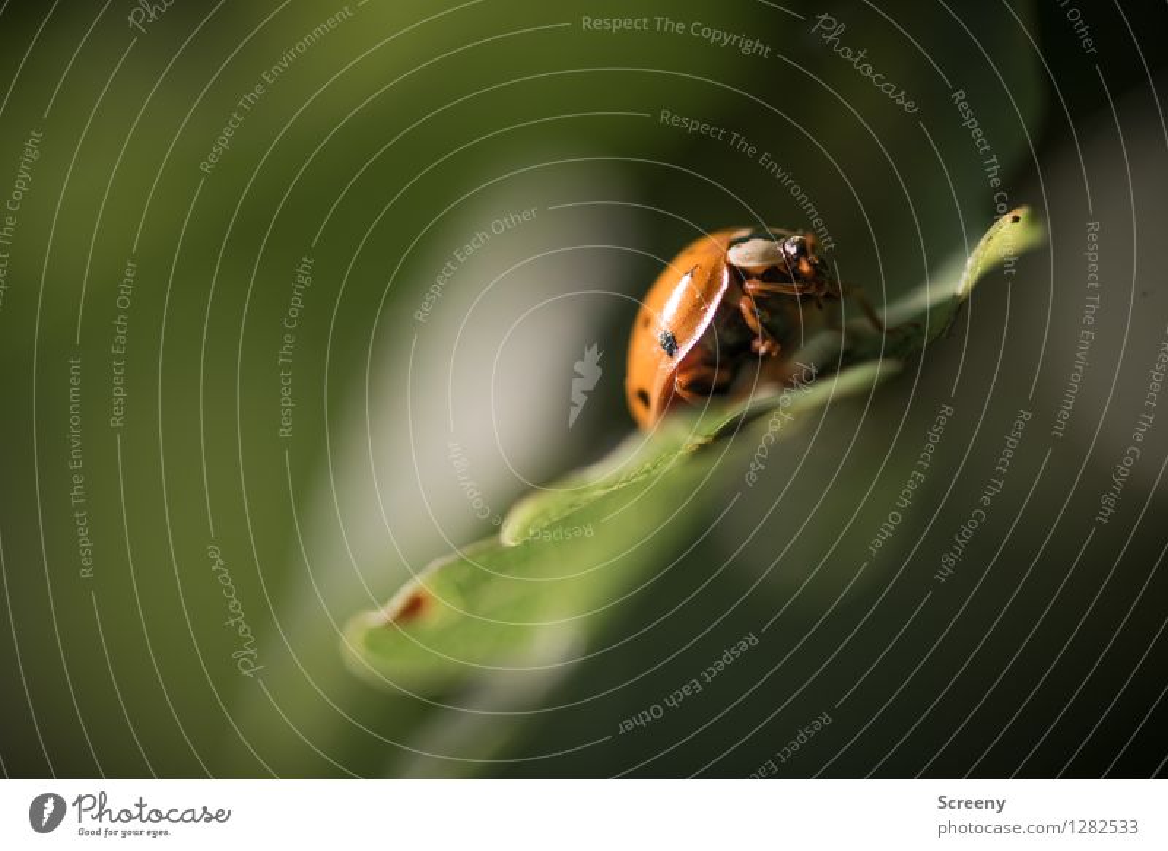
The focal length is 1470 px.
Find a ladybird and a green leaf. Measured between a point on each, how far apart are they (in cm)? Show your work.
Ladybird: pixel (726, 317), depth ≈ 3.8 cm
Green leaf: pixel (625, 513), depth ≈ 3.6 cm
Offset across the image ≈ 0.6 cm
Depth offset = 3.8 − 3.6 = 0.2 cm
Total distance = √(offset across the image² + depth offset²) = √(0.6² + 0.2²) = 0.6 cm
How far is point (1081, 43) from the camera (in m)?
0.040
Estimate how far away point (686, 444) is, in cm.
3.6
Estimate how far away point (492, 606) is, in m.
0.037
